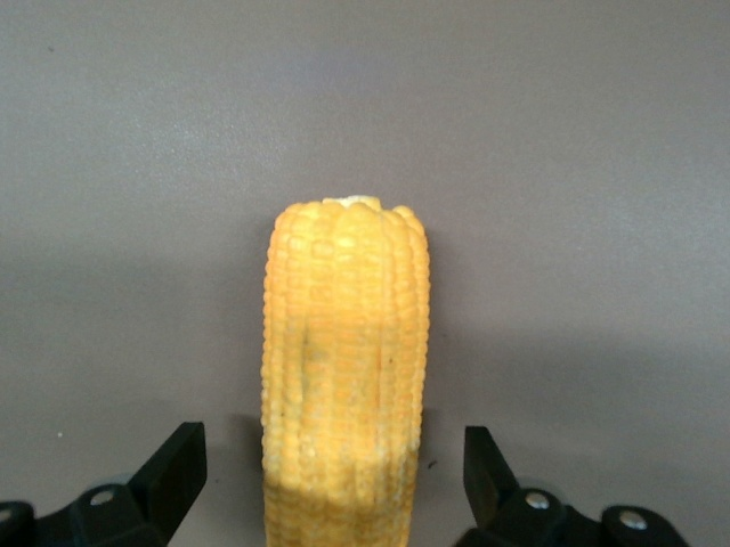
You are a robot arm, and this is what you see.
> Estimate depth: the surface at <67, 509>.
104 mm.
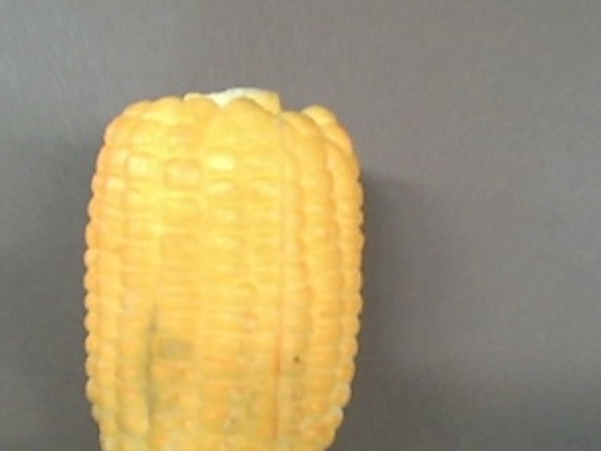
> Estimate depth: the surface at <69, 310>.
188 mm.
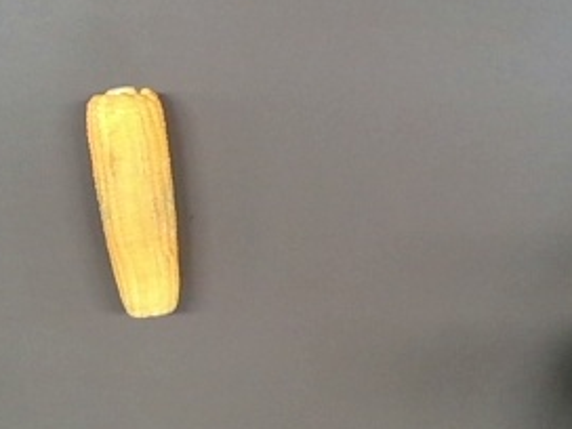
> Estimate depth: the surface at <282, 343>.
596 mm.
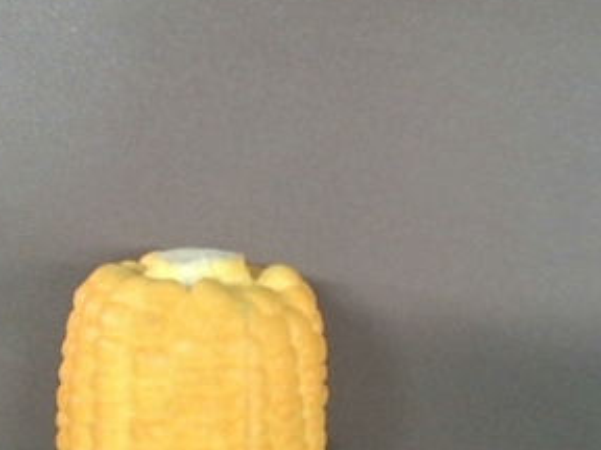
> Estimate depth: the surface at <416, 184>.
179 mm.
